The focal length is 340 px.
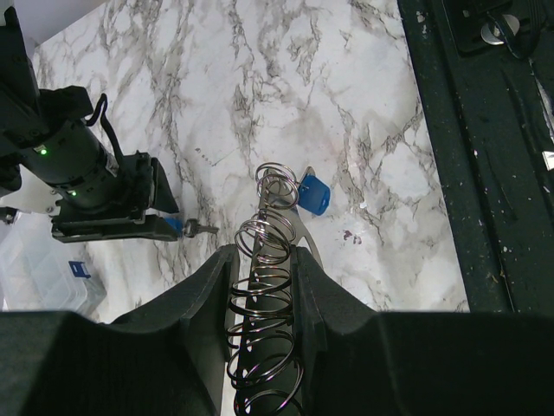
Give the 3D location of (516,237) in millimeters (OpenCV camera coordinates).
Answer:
(196, 21, 278)

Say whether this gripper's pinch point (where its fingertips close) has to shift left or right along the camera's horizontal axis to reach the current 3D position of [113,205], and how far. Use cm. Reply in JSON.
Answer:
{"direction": "left", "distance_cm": 15.0}

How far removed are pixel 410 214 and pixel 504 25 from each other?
0.19 meters

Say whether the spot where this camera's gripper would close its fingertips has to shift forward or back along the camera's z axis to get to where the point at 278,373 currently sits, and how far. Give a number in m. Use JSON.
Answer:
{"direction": "back", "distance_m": 0.030}

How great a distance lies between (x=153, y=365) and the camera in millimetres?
52

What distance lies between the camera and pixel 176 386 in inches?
2.45

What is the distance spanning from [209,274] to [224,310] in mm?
12

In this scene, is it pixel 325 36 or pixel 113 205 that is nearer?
pixel 113 205

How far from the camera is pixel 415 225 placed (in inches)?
12.31

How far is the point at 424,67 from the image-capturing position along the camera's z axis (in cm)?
34.2

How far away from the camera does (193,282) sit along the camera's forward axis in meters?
0.10

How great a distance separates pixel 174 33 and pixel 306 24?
0.23 m

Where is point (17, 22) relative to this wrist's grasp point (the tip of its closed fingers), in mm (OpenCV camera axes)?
(-139, -124, 37)

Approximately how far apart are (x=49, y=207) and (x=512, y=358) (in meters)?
0.40

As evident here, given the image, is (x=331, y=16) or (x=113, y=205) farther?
(x=331, y=16)

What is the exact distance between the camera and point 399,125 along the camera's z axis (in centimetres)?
33.9

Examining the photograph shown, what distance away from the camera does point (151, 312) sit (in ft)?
0.25

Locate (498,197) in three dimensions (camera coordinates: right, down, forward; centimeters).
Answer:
(18.8, -1.3, 29.0)

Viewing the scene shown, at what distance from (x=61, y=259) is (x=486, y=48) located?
1.861 ft

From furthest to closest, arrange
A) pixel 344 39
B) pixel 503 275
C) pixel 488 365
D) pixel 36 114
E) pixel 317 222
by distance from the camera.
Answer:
pixel 344 39, pixel 317 222, pixel 503 275, pixel 36 114, pixel 488 365

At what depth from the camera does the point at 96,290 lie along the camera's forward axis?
0.46 m

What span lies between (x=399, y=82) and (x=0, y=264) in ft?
2.11

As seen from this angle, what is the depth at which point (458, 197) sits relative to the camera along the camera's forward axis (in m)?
0.30

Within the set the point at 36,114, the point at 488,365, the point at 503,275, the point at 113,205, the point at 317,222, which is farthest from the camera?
the point at 317,222

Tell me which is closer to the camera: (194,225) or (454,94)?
(454,94)

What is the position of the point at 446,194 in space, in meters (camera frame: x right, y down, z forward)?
(0.153, -0.016, 0.311)

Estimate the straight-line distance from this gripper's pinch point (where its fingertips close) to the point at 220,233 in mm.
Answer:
265
